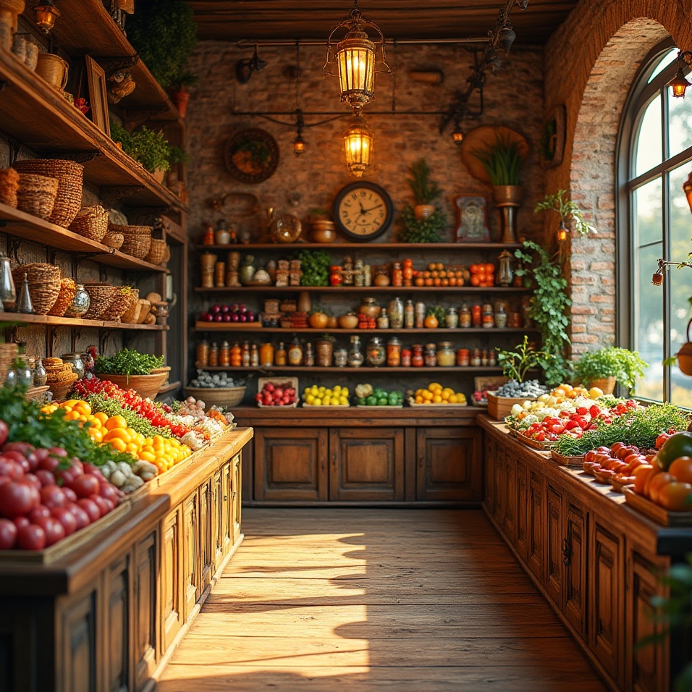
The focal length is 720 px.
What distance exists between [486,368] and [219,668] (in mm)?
4184

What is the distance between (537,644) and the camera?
11.7 ft

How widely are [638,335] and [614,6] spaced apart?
8.23 feet

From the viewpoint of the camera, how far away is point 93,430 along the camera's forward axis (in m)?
3.49

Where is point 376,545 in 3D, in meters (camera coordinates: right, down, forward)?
(0.23, 1.46, 5.30)

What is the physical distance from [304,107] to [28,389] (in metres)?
4.54

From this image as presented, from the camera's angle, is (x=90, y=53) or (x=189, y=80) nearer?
(x=90, y=53)

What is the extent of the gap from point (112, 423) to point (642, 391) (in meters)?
4.14

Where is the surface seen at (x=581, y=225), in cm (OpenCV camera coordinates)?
(197, -101, 602)

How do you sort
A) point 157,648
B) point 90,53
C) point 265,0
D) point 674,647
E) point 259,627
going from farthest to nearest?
1. point 265,0
2. point 90,53
3. point 259,627
4. point 157,648
5. point 674,647

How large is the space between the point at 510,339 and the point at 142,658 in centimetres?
495

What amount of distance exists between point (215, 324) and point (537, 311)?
2.94 metres

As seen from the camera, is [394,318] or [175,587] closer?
[175,587]

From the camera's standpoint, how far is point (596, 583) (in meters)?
3.27

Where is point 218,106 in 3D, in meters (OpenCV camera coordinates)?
(-1.25, -2.35, 7.04)

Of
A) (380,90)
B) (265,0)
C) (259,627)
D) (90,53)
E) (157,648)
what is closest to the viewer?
(157,648)

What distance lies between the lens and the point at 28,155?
4170mm

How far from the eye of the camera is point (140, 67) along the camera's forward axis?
16.3 feet

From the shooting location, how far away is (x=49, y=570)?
2.13 metres

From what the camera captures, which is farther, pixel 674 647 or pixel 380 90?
pixel 380 90

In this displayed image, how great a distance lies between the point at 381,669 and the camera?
3.29 m

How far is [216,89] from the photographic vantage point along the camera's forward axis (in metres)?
7.02

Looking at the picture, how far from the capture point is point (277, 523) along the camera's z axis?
19.5 feet
